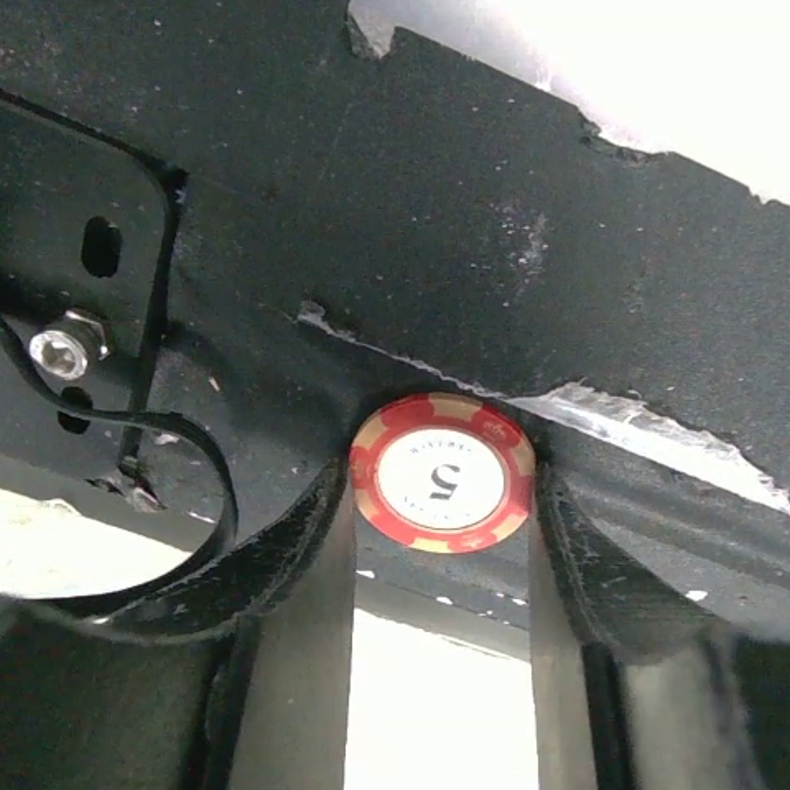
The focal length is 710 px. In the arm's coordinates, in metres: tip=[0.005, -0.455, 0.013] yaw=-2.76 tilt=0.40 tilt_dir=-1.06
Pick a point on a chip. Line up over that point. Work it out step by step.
Chip: pixel (441, 461)
Where the gripper would land: (453, 482)
Error right in the picture ≈ -0.002 m
Error up in the picture ≈ 0.009 m
Picture right, in the arm's axes = (cos(yaw), sin(yaw)) = (cos(-2.76), sin(-2.76)) = (-0.928, -0.372)
Picture up, in the arm's axes = (-sin(yaw), cos(yaw)) = (0.372, -0.928)
Move = error right * picture right + error up * picture up = -0.002 * (-0.928, -0.372) + 0.009 * (0.372, -0.928) = (0.005, -0.008) m
Target = tip + move = (0.005, -0.455) + (0.005, -0.008) = (0.010, -0.463) m
Length of the move = sqrt(0.005^2 + (-0.008)^2) = 0.009 m
Lined up before moving (within 0.02 m)? 0.009 < 0.02, so yes
